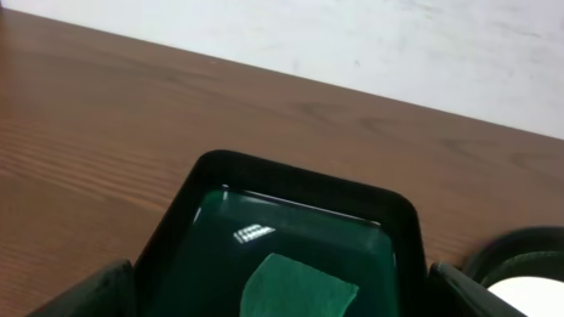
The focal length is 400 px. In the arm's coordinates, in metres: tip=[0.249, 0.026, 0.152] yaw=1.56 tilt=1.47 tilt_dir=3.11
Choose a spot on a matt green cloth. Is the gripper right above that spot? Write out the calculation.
Matt green cloth: pixel (295, 300)
Where the gripper would land: below the image
Gap right in the image ≈ 0.036 m
Gap up in the image ≈ 0.094 m
Image right, in the arm's axes = (cos(yaw), sin(yaw)) = (cos(1.56), sin(1.56)) = (0.011, 1.000)
Image up, in the arm's axes = (-sin(yaw), cos(yaw)) = (-1.000, 0.011)
Move = gap right × image right + gap up × image up = 0.036 × (0.011, 1.000) + 0.094 × (-1.000, 0.011) = (-0.094, 0.037) m
New position = tip + move = (0.249, 0.026) + (-0.094, 0.037) = (0.155, 0.063) m
Distance to move = √((-0.094)² + 0.037²) = 0.101 m
Lined up (within 0.02 m)? 0.101 ≥ 0.02, so no
